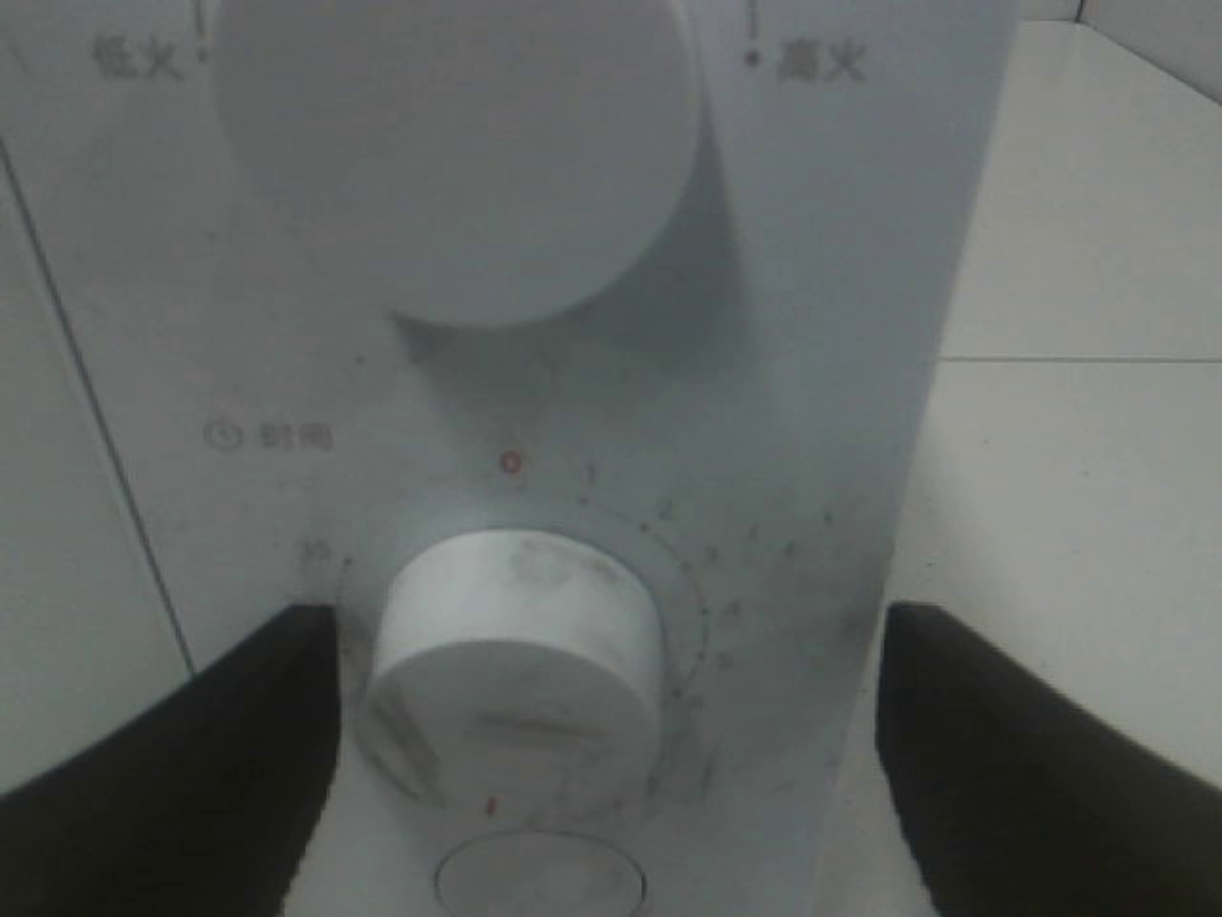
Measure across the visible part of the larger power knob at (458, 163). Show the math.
Actual span ≈ 3.6 cm
Edges: (243, 163), (690, 163)
Apparent span = 690 − 243 = 447 px
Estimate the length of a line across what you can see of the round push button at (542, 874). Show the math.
Actual span ≈ 3.5 cm
Edges: (436, 874), (640, 874)
Apparent span = 640 − 436 = 204 px
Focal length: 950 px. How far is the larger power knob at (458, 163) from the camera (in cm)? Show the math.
Distance from the camera = focal length × actual span ÷ apparent span = 950 × 3.6 ÷ 447 = 7.7 cm
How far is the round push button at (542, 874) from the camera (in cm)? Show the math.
Distance from the camera = focal length × actual span ÷ apparent span = 950 × 3.5 ÷ 204 = 16.3 cm
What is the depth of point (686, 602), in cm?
12.6
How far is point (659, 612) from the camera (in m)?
0.125
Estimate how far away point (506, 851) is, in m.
0.158
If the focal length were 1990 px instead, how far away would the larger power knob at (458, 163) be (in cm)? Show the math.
Distance from the camera = focal length × actual span ÷ apparent span = 1990 × 3.6 ÷ 447 = 16.0 cm
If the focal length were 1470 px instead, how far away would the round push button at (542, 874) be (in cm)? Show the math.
Distance from the camera = focal length × actual span ÷ apparent span = 1470 × 3.5 ÷ 204 = 25.2 cm
